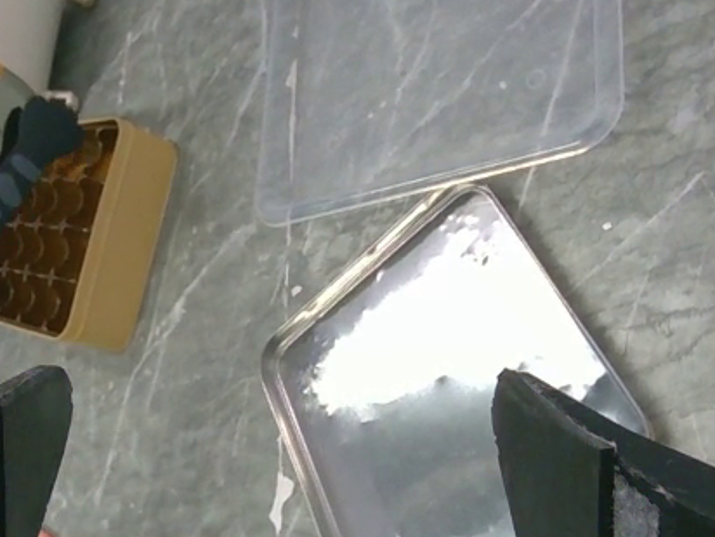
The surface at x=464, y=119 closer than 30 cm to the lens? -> No.
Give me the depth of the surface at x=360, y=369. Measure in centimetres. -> 44.0 cm.
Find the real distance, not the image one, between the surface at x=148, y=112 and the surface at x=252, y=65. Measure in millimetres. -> 134 mm.
